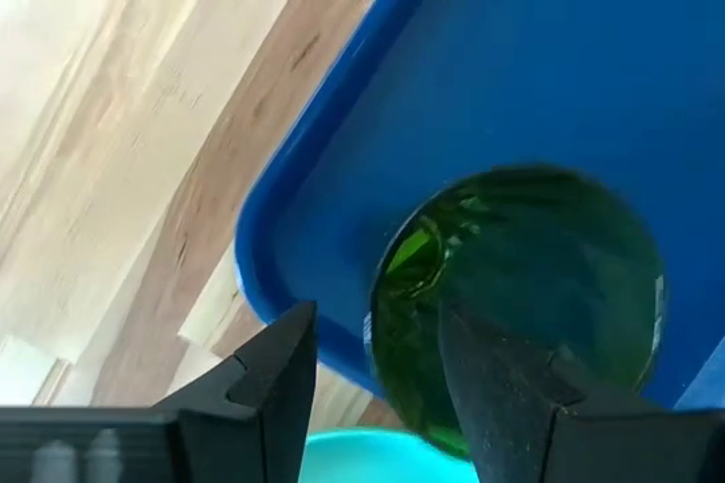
[request] At what distance from the camera does the tray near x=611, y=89 appear? I need it in inches.
[reply] 11.2 inches
[request] For alignment with the tray, how should the TCP move across and up or down in its own frame? I need it in inches.
[reply] right 6.5 inches and up 2.2 inches
